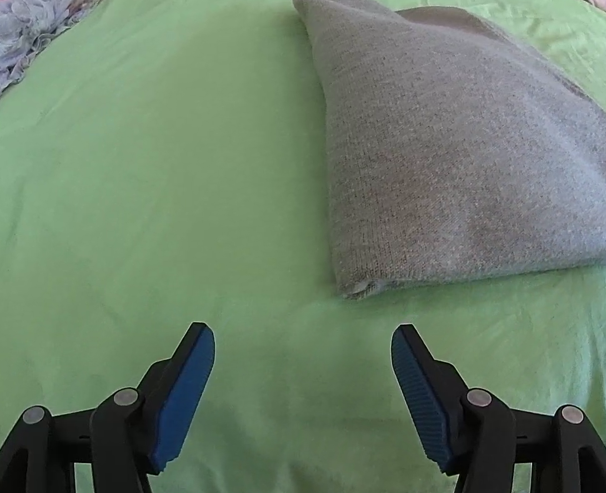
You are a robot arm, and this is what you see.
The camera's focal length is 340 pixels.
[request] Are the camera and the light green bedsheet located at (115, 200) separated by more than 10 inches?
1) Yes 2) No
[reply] 2) No
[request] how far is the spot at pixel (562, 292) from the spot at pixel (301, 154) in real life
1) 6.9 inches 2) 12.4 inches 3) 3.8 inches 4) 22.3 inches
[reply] 1) 6.9 inches
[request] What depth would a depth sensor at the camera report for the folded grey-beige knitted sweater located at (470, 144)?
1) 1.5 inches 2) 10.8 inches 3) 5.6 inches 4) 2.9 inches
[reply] 3) 5.6 inches
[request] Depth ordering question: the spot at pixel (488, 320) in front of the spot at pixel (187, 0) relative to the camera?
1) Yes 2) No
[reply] 1) Yes
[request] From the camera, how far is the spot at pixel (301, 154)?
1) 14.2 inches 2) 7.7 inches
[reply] 2) 7.7 inches
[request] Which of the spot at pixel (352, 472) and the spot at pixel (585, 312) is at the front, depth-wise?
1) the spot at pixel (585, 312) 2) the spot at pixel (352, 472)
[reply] 2) the spot at pixel (352, 472)
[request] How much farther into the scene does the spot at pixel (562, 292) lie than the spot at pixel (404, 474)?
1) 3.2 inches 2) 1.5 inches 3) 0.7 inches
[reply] 2) 1.5 inches
